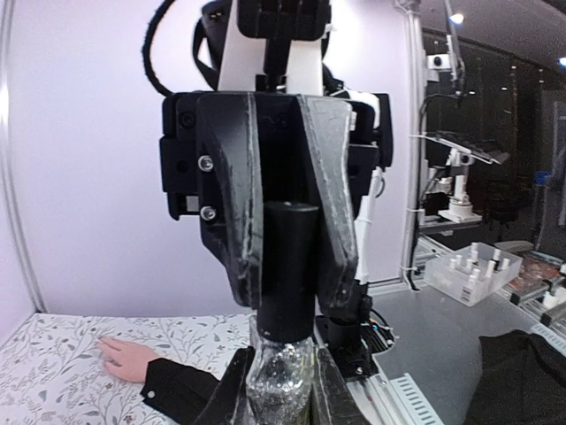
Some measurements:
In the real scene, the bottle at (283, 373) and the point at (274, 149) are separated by 0.08 metres, point to point.
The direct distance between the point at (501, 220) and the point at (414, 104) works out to 3.08 metres.
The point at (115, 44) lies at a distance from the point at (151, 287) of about 0.57 metres.
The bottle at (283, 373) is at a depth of 0.07 metres.
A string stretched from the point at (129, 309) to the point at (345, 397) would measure 0.77 metres.
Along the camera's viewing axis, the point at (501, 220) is 2.77 metres out.
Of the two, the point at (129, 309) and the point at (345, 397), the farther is the point at (129, 309).
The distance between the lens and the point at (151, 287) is 0.67 metres.
